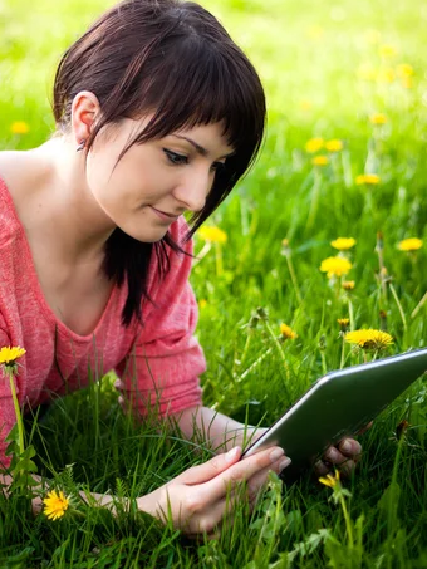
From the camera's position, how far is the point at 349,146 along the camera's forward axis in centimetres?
344

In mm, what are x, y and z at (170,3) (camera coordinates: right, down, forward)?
(-83, -541, 1661)

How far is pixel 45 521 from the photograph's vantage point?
5.15 ft

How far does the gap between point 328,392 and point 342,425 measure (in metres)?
0.23

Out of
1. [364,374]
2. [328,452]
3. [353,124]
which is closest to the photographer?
[364,374]

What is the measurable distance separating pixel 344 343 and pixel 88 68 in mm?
798

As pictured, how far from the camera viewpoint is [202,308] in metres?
2.38

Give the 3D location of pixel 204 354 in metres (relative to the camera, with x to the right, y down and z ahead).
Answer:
(-0.02, 0.17, 2.15)

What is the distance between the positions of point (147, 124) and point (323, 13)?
5.59 m

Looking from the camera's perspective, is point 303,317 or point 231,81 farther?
point 303,317

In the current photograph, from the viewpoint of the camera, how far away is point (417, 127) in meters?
3.68

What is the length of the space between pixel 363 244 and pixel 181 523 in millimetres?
1357

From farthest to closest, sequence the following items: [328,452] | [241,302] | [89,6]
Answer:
[89,6], [241,302], [328,452]

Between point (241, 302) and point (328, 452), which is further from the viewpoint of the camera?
point (241, 302)

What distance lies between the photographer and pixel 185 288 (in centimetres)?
204

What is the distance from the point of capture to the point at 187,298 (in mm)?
2071

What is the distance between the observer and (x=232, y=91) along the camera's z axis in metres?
1.55

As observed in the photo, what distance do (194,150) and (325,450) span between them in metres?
0.61

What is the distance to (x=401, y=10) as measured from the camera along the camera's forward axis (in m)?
6.72

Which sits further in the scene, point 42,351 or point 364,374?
point 42,351

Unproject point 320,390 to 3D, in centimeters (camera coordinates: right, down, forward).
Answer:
(16, 16, 132)

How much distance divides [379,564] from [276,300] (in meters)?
1.15

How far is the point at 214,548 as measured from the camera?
1415 mm
